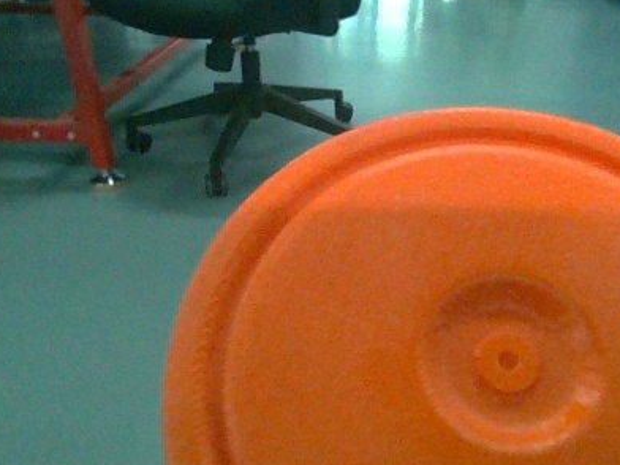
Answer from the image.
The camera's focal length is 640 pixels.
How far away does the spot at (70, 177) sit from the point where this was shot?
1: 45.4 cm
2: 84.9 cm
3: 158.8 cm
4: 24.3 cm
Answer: 3
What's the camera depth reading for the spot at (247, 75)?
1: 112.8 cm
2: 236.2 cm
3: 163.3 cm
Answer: 3
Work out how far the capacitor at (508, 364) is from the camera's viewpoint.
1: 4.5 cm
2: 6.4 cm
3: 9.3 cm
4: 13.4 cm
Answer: 2
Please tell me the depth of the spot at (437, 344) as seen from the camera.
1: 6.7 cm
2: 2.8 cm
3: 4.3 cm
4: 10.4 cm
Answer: 1
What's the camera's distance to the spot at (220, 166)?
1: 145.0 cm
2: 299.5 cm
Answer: 1
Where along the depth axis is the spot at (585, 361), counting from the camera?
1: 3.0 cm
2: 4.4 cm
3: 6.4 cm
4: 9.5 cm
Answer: 3
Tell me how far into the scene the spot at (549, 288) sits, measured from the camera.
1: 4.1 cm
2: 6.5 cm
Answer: 2
